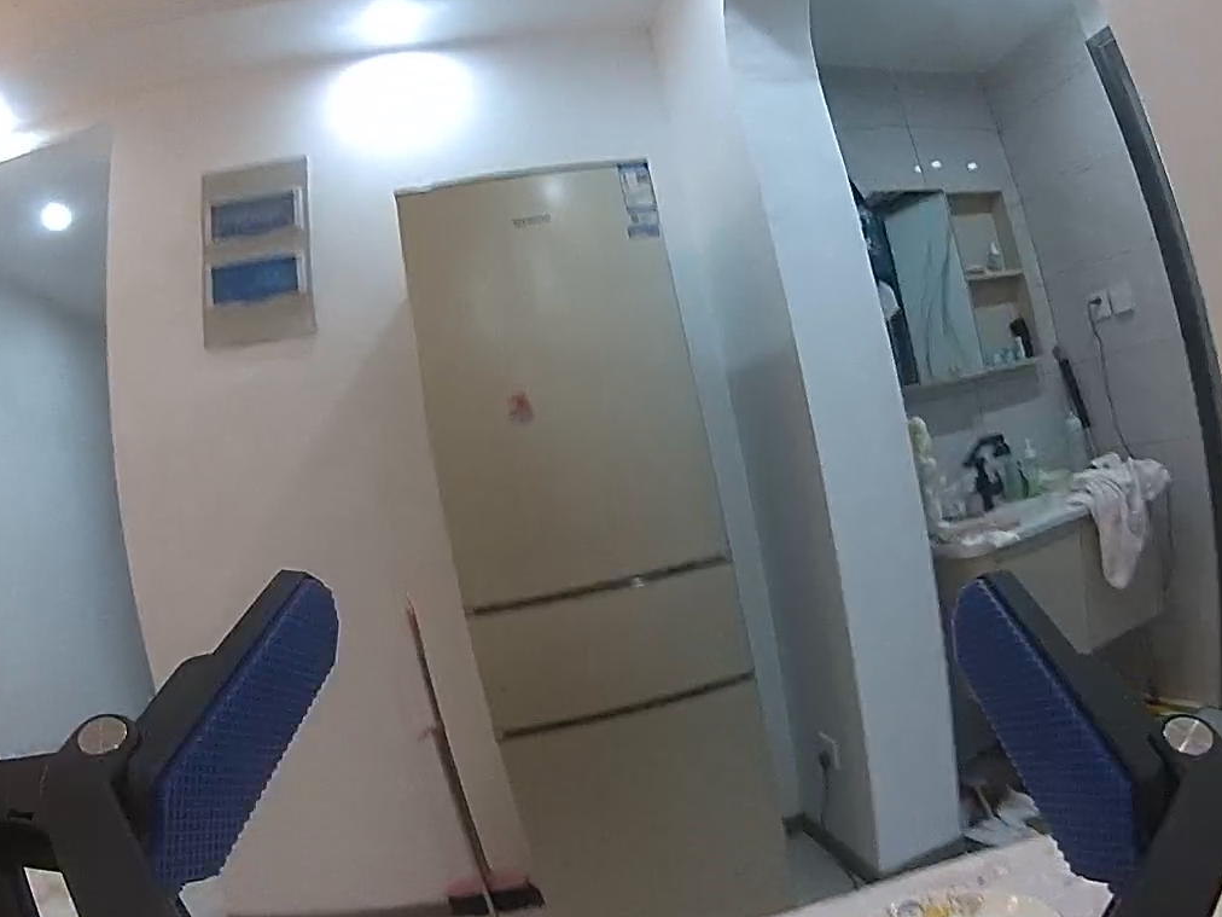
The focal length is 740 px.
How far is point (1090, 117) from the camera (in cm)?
195.6
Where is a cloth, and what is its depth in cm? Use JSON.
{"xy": [1121, 491], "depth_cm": 162.4}
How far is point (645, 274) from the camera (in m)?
1.452
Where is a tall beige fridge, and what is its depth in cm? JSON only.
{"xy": [564, 413], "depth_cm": 136.6}
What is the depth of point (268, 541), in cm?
163.6
